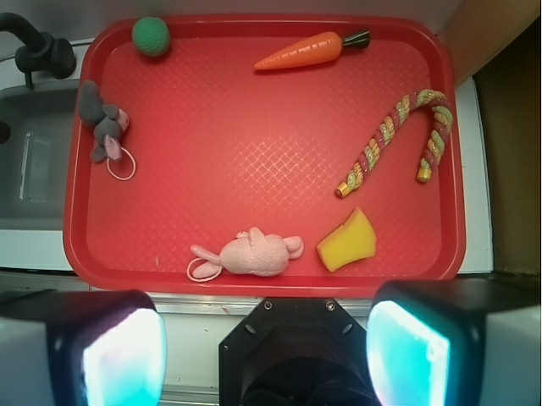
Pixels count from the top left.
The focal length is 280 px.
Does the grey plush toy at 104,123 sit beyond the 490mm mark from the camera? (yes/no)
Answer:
no
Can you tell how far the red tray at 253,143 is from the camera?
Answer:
318mm
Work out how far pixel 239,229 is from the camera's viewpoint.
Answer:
309mm
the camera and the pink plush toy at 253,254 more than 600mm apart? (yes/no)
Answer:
no
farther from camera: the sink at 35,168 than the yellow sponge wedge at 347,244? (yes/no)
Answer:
yes
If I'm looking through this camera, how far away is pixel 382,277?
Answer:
302mm
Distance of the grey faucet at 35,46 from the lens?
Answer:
295mm
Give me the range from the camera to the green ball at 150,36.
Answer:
310mm
